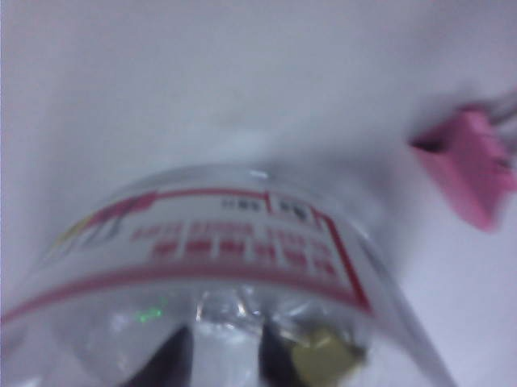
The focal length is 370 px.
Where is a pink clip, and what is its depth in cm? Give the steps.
Location: (462, 152)
Opposite edges: (443, 122), (498, 206)
Span in pixels = √((498 − 443)² + (206 − 122)²) = 100 px
Physical span ≈ 2.4 cm
Depth = focal length × physical span / span in pixels = 370 × 2.4 / 100 = 8.9 cm
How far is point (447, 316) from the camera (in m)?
0.115
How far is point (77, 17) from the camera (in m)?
0.075
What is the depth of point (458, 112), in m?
0.086
